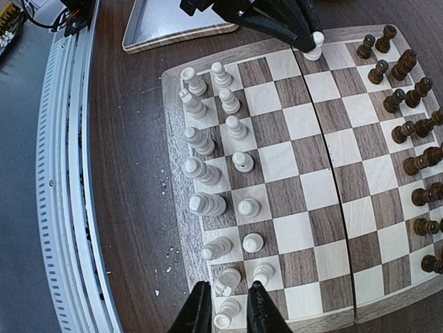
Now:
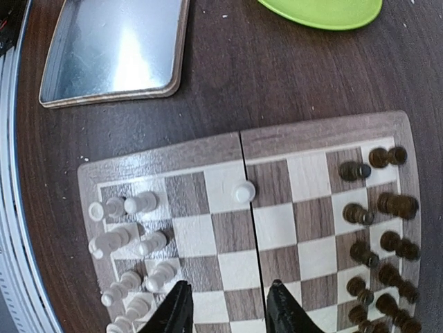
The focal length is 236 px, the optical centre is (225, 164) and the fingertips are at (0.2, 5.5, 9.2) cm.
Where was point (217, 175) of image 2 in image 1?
[275, 58]
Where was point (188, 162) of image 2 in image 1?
[254, 53]
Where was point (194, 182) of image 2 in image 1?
[260, 63]
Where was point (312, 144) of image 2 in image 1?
[334, 39]
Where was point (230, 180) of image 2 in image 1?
[285, 59]
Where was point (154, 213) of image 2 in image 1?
[229, 87]
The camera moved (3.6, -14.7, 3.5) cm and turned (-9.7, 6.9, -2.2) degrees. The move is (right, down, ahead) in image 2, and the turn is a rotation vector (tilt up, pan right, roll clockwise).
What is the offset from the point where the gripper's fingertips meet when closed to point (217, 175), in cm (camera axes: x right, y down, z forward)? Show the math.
In image 1: (275, 58)
Lens distortion: too large to triangulate
Estimated depth ≈ 16.4 cm
Right of the camera = (x - centre x) × depth / focal length = (217 - 225) × 16.4 / 236 = -0.6 cm
Down from the camera = (y - centre y) × depth / focal length = (175 - 164) × 16.4 / 236 = 0.8 cm
From the fingertips = (right, down, depth) - fingertips = (-0.6, 0.8, 16.4) - (0.2, 5.5, 9.2) = (-0.8, -4.7, 7.2) cm
Between the fingers? no
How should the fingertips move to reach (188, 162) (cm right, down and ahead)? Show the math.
In image 1: (254, 53)
Lens distortion: too large to triangulate
Estimated depth ≈ 16.7 cm
Right of the camera = (x - centre x) × depth / focal length = (188 - 225) × 16.7 / 236 = -2.6 cm
Down from the camera = (y - centre y) × depth / focal length = (162 - 164) × 16.7 / 236 = -0.1 cm
From the fingertips = (right, down, depth) - fingertips = (-2.6, -0.1, 16.7) - (0.2, 5.5, 9.2) = (-2.8, -5.6, 7.5) cm
Between the fingers? no
